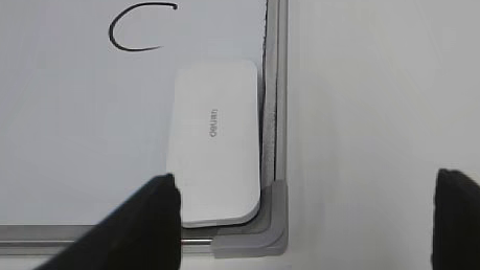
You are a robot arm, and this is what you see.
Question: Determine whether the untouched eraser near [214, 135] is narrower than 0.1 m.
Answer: yes

